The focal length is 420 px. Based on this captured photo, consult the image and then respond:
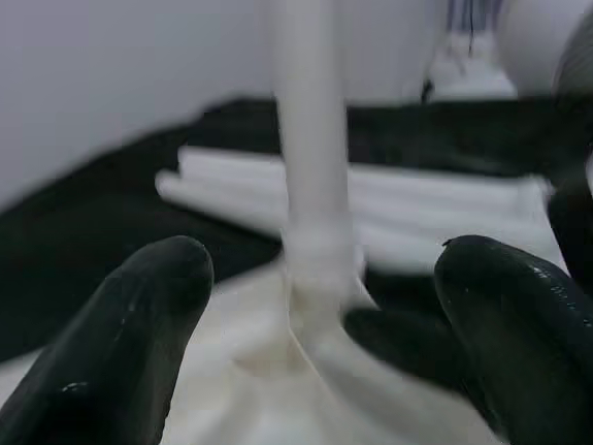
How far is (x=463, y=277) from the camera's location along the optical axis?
9.0 cm

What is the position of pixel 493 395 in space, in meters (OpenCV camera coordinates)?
(0.039, 0.034, 0.083)

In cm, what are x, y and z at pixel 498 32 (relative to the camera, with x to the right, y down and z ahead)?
(27.1, -25.4, 56.3)

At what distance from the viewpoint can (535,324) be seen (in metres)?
0.066

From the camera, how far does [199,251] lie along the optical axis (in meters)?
0.098

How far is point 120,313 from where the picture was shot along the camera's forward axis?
0.063m

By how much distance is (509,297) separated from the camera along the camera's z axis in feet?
0.240

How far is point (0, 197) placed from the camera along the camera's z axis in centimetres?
48.5

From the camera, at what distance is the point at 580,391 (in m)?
0.058

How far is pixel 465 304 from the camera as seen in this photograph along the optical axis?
0.089 metres

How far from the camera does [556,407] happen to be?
63mm

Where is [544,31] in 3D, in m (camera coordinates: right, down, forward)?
(0.300, -0.231, 0.511)
